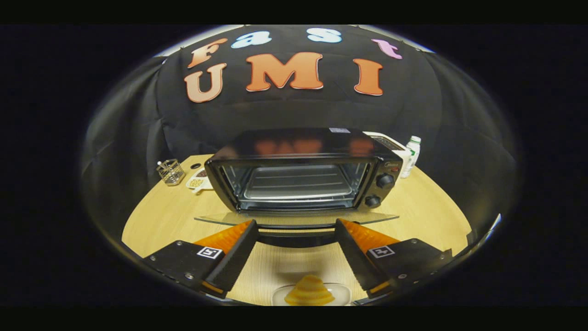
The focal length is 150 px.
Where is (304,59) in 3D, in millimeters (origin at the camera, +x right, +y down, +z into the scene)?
(36, -651, 546)

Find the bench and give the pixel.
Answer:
(161, 220)

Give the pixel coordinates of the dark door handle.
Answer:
(296, 238)

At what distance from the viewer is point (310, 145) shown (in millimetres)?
300

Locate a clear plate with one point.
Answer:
(343,291)

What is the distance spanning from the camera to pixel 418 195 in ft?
1.35

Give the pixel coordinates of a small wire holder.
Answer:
[170, 171]

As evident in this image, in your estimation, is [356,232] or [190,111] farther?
[190,111]

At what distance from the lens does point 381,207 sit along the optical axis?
384mm

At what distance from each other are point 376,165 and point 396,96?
0.74m

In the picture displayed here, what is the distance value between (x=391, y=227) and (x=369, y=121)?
67.2 centimetres

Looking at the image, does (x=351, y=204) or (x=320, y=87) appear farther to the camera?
(x=320, y=87)

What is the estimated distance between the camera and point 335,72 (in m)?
0.59

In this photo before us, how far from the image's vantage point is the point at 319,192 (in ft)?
1.15

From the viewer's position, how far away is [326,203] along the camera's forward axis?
34.6 cm

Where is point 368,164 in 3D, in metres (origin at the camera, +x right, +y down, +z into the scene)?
(0.132, -0.016, 0.257)

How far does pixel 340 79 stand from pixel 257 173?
0.66 meters

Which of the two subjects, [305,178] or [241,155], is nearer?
[241,155]

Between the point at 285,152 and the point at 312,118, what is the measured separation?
576mm

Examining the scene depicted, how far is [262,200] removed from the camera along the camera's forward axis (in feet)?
1.06

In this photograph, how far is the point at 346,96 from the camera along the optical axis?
664 millimetres

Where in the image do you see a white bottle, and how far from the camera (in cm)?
(415, 152), 40.9 cm

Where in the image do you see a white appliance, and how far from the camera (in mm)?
(388, 143), 448 mm
